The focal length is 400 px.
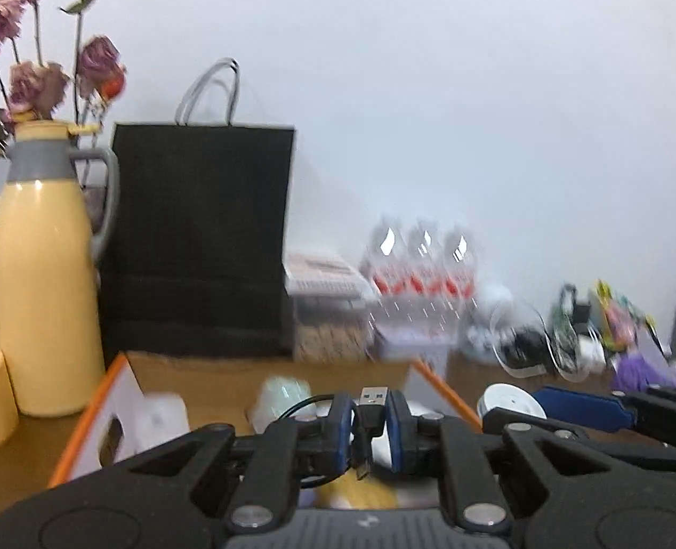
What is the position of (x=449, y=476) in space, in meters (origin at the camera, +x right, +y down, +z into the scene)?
(0.021, 0.039, 0.069)

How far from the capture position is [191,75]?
54.1cm

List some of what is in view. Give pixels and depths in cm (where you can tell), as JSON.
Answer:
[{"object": "orange-edged cardboard box", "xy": [90, 416], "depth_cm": 25.9}, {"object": "disc", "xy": [513, 401]}, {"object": "yellow thermos jug", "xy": [45, 288], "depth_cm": 32.9}, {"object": "black USB cable", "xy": [369, 416]}, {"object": "black paper bag", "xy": [202, 240], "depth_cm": 49.3}]

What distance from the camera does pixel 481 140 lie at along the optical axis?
645 mm

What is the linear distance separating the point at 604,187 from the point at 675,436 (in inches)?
29.41

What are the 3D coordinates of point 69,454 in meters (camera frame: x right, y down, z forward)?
(-0.189, 0.118, 0.207)

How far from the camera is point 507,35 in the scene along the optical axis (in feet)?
1.994

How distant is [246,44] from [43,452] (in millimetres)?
610

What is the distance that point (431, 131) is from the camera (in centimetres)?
62.7

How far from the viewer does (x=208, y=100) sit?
55.6cm

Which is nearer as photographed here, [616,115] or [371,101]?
[371,101]

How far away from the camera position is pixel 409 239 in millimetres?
646

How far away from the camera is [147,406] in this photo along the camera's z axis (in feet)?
0.886

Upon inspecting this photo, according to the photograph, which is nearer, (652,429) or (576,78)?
(652,429)

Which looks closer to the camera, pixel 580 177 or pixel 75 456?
pixel 75 456

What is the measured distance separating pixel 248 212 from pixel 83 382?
29.0 centimetres

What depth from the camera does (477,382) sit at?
56.5 cm

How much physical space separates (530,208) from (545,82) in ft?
0.858
